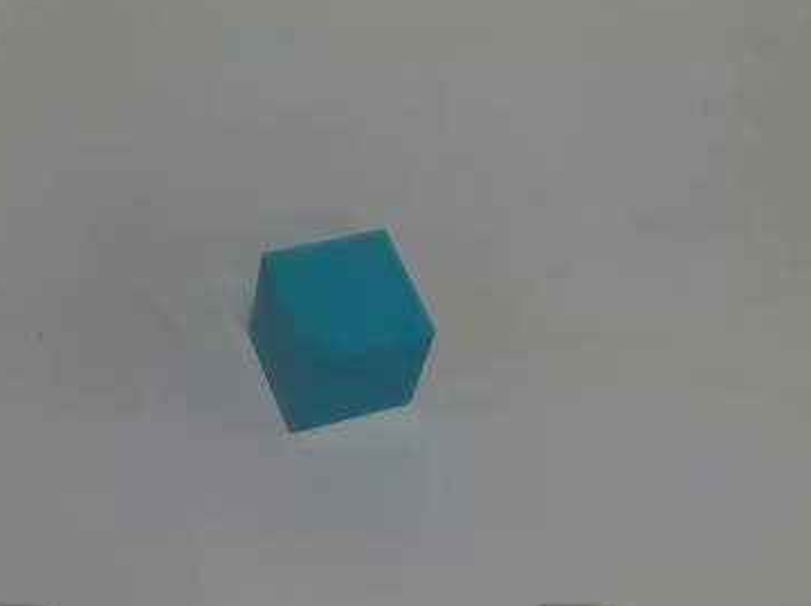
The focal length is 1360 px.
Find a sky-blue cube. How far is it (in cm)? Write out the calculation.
Pixel: (340, 326)
Edges: (319, 242), (363, 414)
Size in the image = √((363 − 319)² + (414 − 242)²) = 178 px
Real size ≈ 5.3 cm
Distance = focal length × real size / size in the image = 1360 × 5.3 / 178 = 40.5 cm
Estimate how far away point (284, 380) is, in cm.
39.7
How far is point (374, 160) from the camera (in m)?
0.476
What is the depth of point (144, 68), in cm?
49.2
